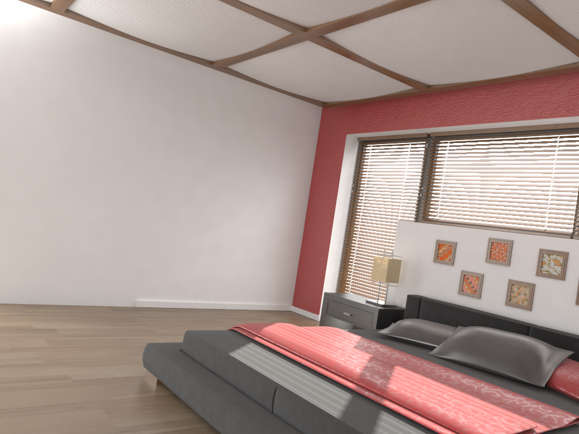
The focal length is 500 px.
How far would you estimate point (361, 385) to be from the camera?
224 centimetres

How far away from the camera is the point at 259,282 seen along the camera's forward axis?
18.6 feet

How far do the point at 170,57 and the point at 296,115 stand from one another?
62.6 inches

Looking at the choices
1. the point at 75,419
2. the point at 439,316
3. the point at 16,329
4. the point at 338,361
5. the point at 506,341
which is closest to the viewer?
the point at 75,419

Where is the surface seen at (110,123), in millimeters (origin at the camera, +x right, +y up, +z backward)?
(-1622, 848, -4543)

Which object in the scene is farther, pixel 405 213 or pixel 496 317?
pixel 405 213

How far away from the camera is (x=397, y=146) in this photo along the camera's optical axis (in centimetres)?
531

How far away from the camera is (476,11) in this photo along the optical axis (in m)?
2.86

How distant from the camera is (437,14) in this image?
2954mm

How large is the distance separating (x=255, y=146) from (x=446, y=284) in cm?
251

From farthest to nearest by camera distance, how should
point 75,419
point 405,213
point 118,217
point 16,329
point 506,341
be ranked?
point 405,213
point 118,217
point 16,329
point 506,341
point 75,419

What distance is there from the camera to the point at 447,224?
15.1ft

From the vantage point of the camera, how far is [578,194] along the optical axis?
3784mm

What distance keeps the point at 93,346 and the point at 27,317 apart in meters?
0.82

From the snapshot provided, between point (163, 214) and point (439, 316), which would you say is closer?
point (439, 316)

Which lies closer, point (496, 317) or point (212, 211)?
point (496, 317)

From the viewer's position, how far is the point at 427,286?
4.37 meters

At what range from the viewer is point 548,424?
2.09 meters

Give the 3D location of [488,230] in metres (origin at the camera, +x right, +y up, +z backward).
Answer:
(1.58, -0.11, -3.98)

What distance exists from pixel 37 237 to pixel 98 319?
0.89 meters

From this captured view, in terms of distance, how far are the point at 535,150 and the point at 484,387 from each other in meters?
2.33

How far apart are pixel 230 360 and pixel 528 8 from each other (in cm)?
245

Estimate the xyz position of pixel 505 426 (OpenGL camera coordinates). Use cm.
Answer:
(83, -80, -192)
